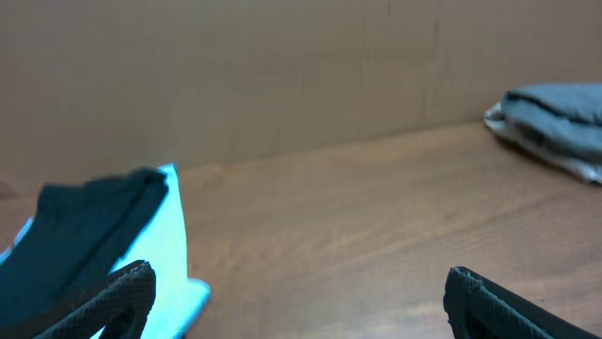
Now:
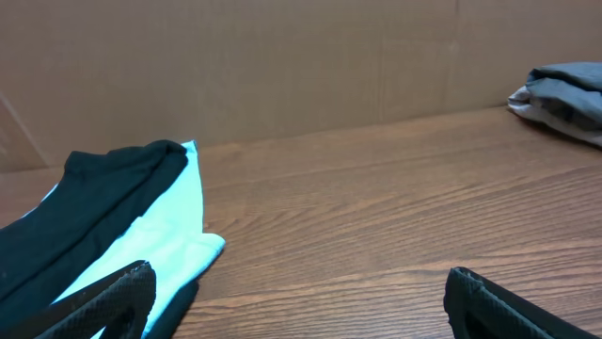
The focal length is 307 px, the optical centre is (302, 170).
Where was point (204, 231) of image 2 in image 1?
[189, 274]
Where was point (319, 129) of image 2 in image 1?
[301, 149]
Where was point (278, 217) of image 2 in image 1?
[263, 257]
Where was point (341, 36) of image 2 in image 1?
[322, 59]
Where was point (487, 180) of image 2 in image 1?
[464, 210]
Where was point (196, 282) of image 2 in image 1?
[183, 334]
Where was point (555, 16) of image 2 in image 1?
[528, 36]
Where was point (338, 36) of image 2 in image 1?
[318, 59]
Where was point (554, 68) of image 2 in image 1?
[527, 91]
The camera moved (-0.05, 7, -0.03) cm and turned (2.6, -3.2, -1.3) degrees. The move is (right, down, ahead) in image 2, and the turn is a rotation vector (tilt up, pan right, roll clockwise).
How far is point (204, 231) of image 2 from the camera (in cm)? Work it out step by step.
Match in image 1: (189, 274)
Lens distortion: small
With the camera's turn undone = (189, 274) rotated by (-2.6, 3.2, 1.3) degrees = (204, 285)
Parallax in y = 285 - 231 = 54 px
Pixels from centre = 285 - 170 = 115 px
Depth = (focal length * move down - pixels from centre * move ahead) / parallax = (307 * 7 - 115 * (-0.03)) / 54 = (2149 - (-3.45)) / 54 = 2152.45 / 54 = 39.9 cm
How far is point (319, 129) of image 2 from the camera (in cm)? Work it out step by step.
Match in image 1: (301, 149)
Lens distortion: small
With the camera's turn undone = (301, 149) rotated by (-2.6, 3.2, 1.3) degrees = (318, 163)
Parallax in y = 163 - 129 = 34 px
Pixels from centre = 163 - 170 = -7 px
Depth = (focal length * move down - pixels from centre * move ahead) / parallax = (307 * 7 - (-7) * (-0.03)) / 34 = (2149 - 0.21) / 34 = 2148.79 / 34 = 63.2 cm
